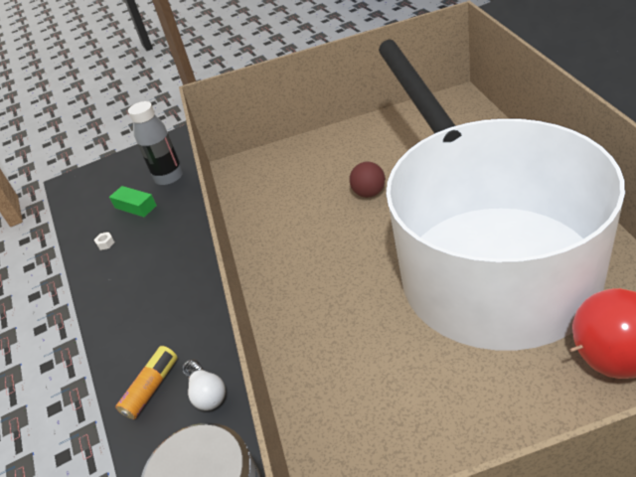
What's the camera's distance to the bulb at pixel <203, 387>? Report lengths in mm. Roughly 554 millimeters
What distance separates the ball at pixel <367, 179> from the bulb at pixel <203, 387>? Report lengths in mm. Roughly 305 millimeters
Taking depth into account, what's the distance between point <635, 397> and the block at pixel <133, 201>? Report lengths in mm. Roughly 607 millimeters
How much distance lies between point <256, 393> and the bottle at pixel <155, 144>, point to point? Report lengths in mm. Roughly 462 millimeters
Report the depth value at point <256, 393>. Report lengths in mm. Roughly 457 millimeters
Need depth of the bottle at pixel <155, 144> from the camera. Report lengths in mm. Roughly 818 millimeters
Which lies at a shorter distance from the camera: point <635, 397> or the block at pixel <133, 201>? Point <635, 397>
